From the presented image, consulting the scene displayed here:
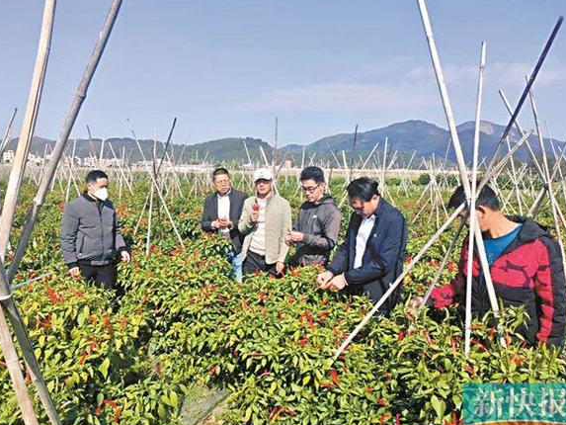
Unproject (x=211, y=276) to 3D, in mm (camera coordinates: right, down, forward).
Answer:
(-712, 638, 4181)

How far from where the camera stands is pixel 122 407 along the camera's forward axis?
2140mm

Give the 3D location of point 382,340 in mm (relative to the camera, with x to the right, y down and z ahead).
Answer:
(590, 759, 2512)

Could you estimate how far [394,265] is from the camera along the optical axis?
129 inches

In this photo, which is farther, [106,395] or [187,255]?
[187,255]

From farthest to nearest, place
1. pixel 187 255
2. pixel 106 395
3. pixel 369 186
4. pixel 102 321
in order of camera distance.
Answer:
pixel 187 255
pixel 369 186
pixel 102 321
pixel 106 395

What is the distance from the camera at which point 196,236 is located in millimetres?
7562

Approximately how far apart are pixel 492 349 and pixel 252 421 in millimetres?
1757

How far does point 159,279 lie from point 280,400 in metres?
2.06

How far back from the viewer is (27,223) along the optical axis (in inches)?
60.4

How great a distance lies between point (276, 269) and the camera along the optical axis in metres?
4.90

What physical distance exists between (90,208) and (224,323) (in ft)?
7.83

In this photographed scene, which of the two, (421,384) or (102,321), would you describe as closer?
(421,384)

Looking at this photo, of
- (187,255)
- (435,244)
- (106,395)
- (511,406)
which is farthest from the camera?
(435,244)

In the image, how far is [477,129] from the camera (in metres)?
2.55

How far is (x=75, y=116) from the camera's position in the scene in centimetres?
149

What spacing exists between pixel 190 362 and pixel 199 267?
1.03 meters

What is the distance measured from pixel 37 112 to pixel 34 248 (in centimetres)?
548

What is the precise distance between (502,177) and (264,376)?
27.4m

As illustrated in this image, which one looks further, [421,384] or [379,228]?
[379,228]

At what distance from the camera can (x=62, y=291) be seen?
10.8 ft

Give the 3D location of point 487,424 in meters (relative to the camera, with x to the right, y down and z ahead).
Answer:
(0.91, 0.94, 1.90)

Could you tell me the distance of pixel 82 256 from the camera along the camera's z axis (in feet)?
15.5
